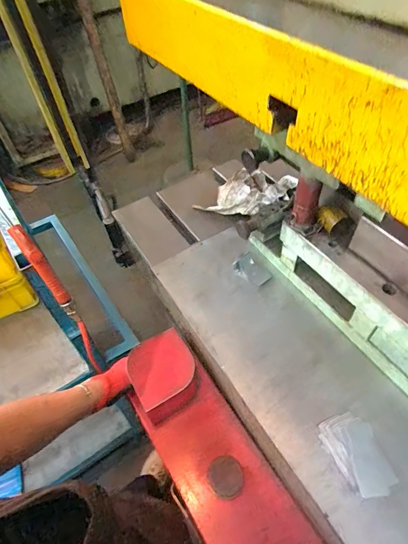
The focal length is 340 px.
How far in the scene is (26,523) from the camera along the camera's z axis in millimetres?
224

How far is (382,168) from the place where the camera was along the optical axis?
264mm

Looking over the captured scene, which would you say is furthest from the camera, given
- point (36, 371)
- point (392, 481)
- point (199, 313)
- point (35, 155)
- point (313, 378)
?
point (35, 155)

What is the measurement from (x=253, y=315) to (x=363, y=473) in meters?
0.304

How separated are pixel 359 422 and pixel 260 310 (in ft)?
0.836

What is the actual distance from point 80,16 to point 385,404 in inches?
110.57

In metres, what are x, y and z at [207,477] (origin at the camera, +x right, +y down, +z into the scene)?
(0.006, 0.352, 0.583)

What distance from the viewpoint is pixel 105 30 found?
2329mm

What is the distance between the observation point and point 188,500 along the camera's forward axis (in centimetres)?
56.0

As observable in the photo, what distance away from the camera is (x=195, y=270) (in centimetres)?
75.3

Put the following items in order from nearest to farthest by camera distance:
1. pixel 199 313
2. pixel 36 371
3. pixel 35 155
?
1. pixel 199 313
2. pixel 36 371
3. pixel 35 155

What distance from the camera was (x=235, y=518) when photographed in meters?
0.548

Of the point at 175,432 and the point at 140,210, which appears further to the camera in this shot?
the point at 140,210

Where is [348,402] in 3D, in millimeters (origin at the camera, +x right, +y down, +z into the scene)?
(234, 212, 559)

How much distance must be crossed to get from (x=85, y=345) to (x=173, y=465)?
29.7cm

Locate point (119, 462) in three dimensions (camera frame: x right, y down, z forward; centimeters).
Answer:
(-31.1, 70.1, 125.0)

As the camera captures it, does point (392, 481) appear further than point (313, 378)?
No

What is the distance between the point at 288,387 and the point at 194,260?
332mm

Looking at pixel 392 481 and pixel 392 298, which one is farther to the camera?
pixel 392 298

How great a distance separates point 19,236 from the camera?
1.660ft

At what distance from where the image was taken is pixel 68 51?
2.394m

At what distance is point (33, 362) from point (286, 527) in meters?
0.686

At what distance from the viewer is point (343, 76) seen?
254 mm
